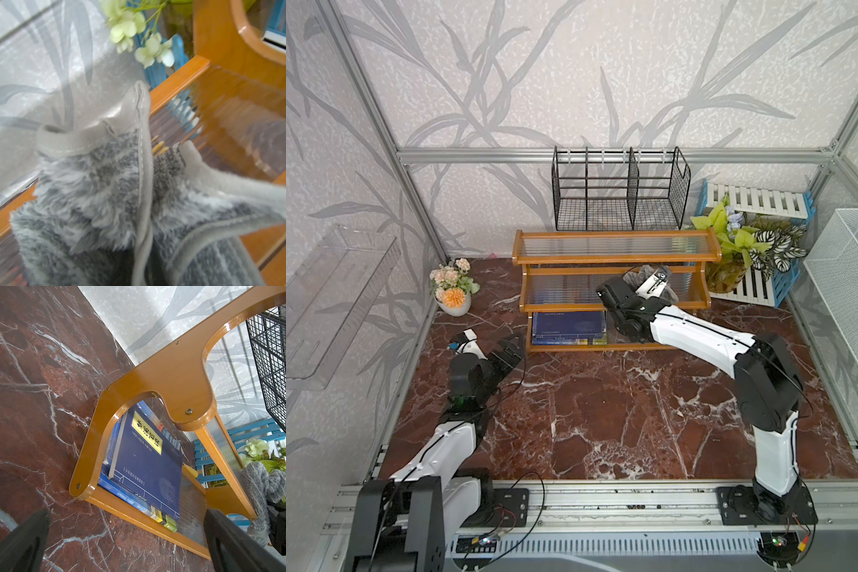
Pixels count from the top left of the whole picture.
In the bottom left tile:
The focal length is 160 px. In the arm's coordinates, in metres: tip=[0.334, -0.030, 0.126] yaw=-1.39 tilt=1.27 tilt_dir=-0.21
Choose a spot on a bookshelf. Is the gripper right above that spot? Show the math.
Bookshelf: at (178, 382)
Going straight down, the gripper lands at: (32, 529)
Error right in the picture: about 0.041 m
Error up in the picture: about 0.120 m
Picture right, in the arm's axes = (cos(yaw), sin(yaw)) = (cos(-1.39), sin(-1.39)) = (0.180, -0.984)
Picture up, in the arm's axes = (-sin(yaw), cos(yaw)) = (0.984, 0.180)
Move = error right * picture right + error up * picture up = 0.041 * (0.180, -0.984) + 0.120 * (0.984, 0.180) = (0.125, -0.019) m
Goal = tip + move = (0.334, -0.030) + (0.125, -0.019) = (0.459, -0.049) m
Length of the move = sqrt(0.125^2 + (-0.019)^2) = 0.126 m
Lined up (within 0.02 m)? 0.126 >= 0.02, so no
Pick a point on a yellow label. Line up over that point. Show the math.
Yellow label: at (146, 432)
Going straight down, the gripper lands at: (32, 529)
Error right in the picture: about 0.126 m
Error up in the picture: about 0.144 m
Picture right, in the arm's axes = (cos(yaw), sin(yaw)) = (cos(-1.39), sin(-1.39)) = (0.180, -0.984)
Picture up, in the arm's axes = (-sin(yaw), cos(yaw)) = (0.984, 0.180)
Move = error right * picture right + error up * picture up = 0.126 * (0.180, -0.984) + 0.144 * (0.984, 0.180) = (0.164, -0.098) m
Goal = tip + move = (0.334, -0.030) + (0.164, -0.098) = (0.498, -0.128) m
Length of the move = sqrt(0.164^2 + (-0.098)^2) = 0.191 m
Lined up to begin with (within 0.02 m)? 0.191 >= 0.02, so no
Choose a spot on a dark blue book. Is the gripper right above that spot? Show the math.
Dark blue book: at (146, 467)
Going straight down, the gripper lands at: (32, 529)
Error right in the picture: about 0.130 m
Error up in the picture: about 0.086 m
Picture right, in the arm's axes = (cos(yaw), sin(yaw)) = (cos(-1.39), sin(-1.39)) = (0.180, -0.984)
Picture up, in the arm's axes = (-sin(yaw), cos(yaw)) = (0.984, 0.180)
Move = error right * picture right + error up * picture up = 0.130 * (0.180, -0.984) + 0.086 * (0.984, 0.180) = (0.108, -0.112) m
Goal = tip + move = (0.334, -0.030) + (0.108, -0.112) = (0.442, -0.142) m
Length of the move = sqrt(0.108^2 + (-0.112)^2) = 0.156 m
Lined up (within 0.02 m)? 0.156 >= 0.02, so no
